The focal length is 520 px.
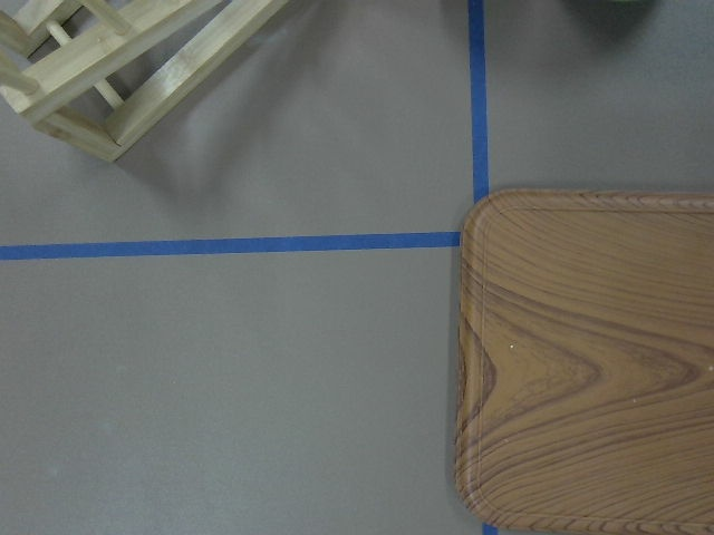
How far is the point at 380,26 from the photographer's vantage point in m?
0.344

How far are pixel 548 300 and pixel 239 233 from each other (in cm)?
20.4

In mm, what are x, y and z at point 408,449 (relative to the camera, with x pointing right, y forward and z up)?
(33, 337, -117)

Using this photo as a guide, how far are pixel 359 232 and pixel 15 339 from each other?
253 millimetres

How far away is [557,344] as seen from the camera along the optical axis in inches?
12.55

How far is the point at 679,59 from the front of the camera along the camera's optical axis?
1.077 ft

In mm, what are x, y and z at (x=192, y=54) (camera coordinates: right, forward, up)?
(-108, 341, 142)

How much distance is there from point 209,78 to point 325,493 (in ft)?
0.948

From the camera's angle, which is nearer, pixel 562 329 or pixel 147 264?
pixel 562 329

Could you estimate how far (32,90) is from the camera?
27.4cm

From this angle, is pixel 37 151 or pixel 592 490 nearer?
pixel 592 490

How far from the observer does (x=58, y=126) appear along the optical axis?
1.006 ft

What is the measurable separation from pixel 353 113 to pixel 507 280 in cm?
14.8

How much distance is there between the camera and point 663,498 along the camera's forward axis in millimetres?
312

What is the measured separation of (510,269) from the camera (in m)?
0.323

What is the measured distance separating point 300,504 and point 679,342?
0.259 meters

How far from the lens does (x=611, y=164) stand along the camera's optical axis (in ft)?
1.084

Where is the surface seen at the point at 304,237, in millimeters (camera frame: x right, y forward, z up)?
(-36, 346, 22)

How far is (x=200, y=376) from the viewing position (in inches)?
13.79

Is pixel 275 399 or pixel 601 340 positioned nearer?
pixel 601 340

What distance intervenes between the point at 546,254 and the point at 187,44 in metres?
0.268
